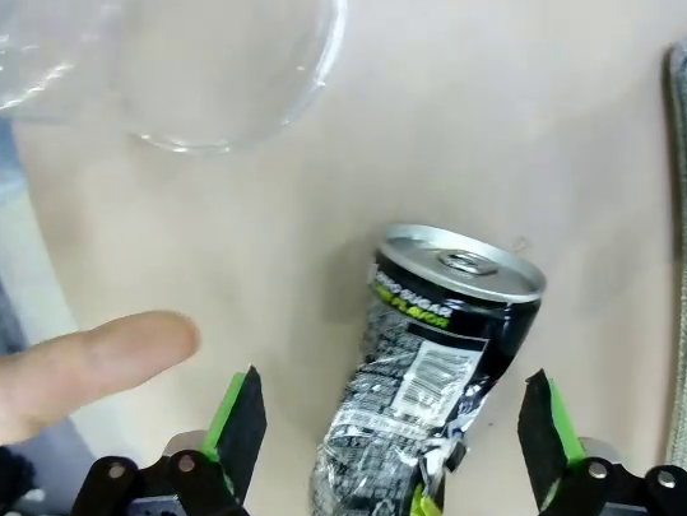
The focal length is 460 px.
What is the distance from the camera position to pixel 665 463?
171mm

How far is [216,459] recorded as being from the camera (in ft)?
0.33

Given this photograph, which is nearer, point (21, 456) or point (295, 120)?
point (295, 120)

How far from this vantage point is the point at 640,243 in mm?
148

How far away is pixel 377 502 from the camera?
13.3 cm

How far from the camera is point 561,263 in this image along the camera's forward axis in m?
0.15

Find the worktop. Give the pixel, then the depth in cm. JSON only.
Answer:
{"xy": [533, 110], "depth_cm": 13.9}

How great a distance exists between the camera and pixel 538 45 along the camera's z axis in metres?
0.13

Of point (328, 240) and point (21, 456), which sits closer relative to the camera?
point (328, 240)

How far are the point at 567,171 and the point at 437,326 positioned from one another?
7.8 cm

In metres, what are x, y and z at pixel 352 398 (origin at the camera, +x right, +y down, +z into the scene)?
(0.002, 0.040, 0.128)

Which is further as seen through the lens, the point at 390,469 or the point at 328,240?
the point at 328,240

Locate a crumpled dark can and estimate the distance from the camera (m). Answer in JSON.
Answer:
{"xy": [431, 391], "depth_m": 0.119}

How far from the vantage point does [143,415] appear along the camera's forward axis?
0.620 feet

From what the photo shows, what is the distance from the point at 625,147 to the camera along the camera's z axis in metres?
0.14

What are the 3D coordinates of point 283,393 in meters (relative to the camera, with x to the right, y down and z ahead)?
(-0.024, 0.053, 0.177)

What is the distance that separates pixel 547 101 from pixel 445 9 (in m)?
0.04

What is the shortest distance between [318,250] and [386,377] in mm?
56

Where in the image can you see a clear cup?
(199, 47)

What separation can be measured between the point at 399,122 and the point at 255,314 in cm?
8.5
